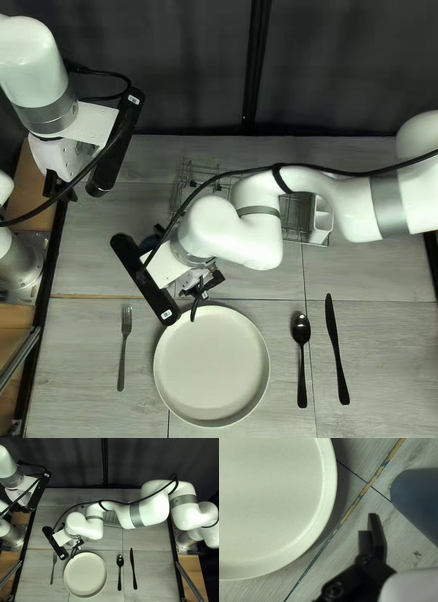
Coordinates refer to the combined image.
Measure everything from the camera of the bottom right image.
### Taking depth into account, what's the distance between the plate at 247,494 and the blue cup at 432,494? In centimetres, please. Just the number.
21.0

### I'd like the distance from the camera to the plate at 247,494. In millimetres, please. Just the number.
265

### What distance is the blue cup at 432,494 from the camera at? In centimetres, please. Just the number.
16.4

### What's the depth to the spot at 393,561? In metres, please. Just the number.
0.313

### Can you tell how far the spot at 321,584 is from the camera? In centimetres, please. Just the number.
31.2

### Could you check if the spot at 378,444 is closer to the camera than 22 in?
Yes.

